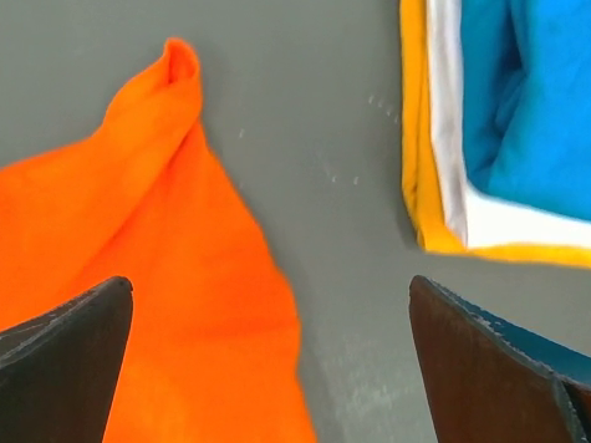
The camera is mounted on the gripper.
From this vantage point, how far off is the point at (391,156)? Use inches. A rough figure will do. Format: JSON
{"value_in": 11}
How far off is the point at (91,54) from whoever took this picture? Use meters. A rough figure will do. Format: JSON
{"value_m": 0.26}
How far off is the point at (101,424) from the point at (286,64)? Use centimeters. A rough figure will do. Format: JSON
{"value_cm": 21}
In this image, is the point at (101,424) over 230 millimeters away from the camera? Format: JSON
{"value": false}
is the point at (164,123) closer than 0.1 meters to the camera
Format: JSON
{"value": false}
